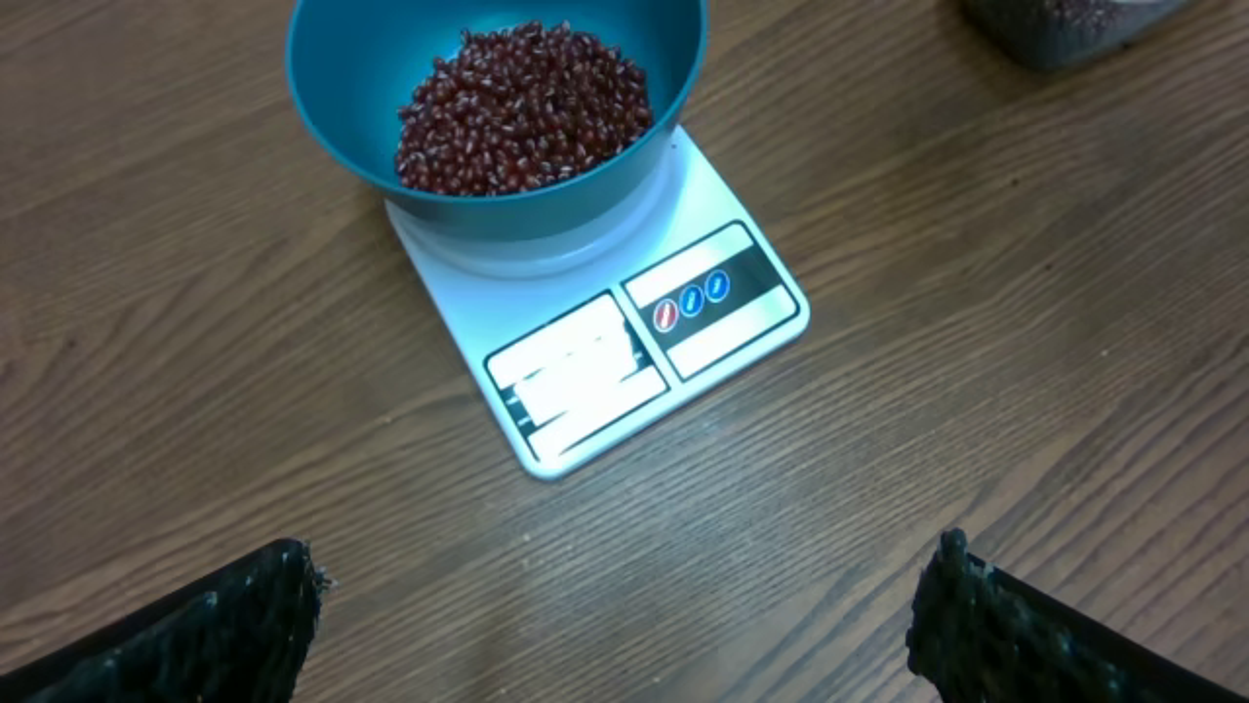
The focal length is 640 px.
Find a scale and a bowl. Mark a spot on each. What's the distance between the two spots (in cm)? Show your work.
Scale: pixel (609, 315), depth ≈ 29.4 cm
Bowl: pixel (365, 45), depth ≈ 28.4 cm
Gap in the image plane ≈ 16.4 cm
Depth gap = 29.4 - 28.4 = 1.0 cm
Distance = √(gap in the image plane² + depth gap²) = √(16.4² + 1.0²) = 16.4 cm
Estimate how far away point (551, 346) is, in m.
0.291
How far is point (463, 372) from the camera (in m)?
0.309
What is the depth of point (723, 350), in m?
0.293
